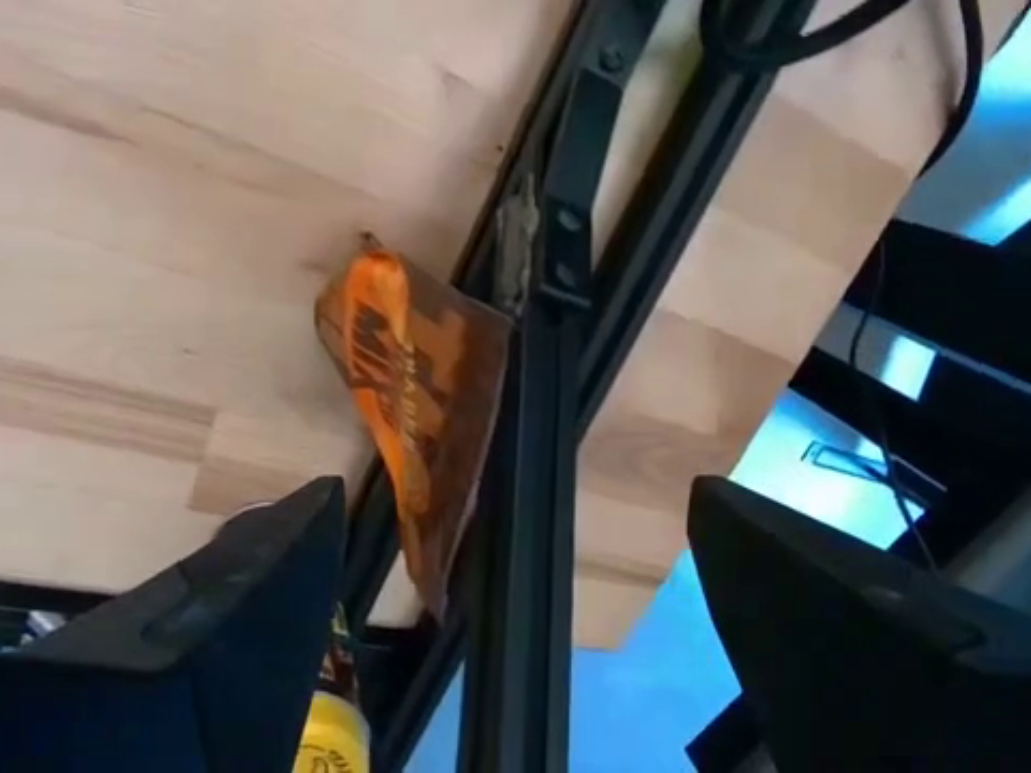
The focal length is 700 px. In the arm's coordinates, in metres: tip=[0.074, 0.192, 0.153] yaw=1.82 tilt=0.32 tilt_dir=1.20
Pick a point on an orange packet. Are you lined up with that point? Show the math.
Orange packet: pixel (415, 340)
Spot straight below the gripper: (421, 295)
Offset right in the picture ~ -0.003 m
Offset up in the picture ~ -0.011 m
Picture right, in the arm's axes = (cos(yaw), sin(yaw)) = (cos(1.82), sin(1.82)) = (-0.247, 0.969)
Picture up, in the arm's axes = (-sin(yaw), cos(yaw)) = (-0.969, -0.247)
Move = offset right * picture right + offset up * picture up = -0.003 * (-0.247, 0.969) + (-0.011) * (-0.969, -0.247) = (0.011, 0.000) m
Target = tip + move = (0.074, 0.192) + (0.011, 0.000) = (0.085, 0.192) m
Distance to move = sqrt(0.011**2 + 0.000**2) = 0.011 m
Lined up (within 0.02 m)? 0.011 < 0.02, so yes
